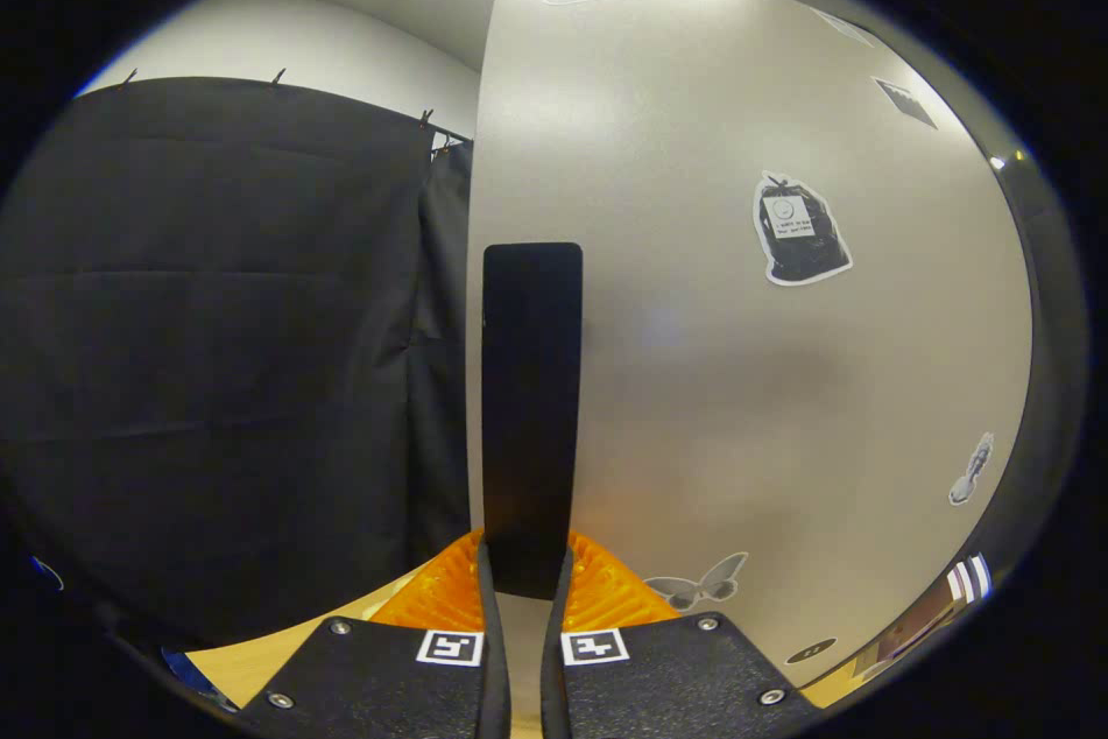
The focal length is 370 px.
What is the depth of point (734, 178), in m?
0.135
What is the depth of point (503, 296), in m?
0.119
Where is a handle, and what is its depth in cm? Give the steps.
Pixel: (530, 402)
Edges: (481, 421), (577, 421)
Span in the image = 577 - 481 = 96 px
True span ≈ 3.2 cm
Depth = focal length × true span / span in the image = 370 × 3.2 / 96 = 12.3 cm
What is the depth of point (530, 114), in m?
0.159
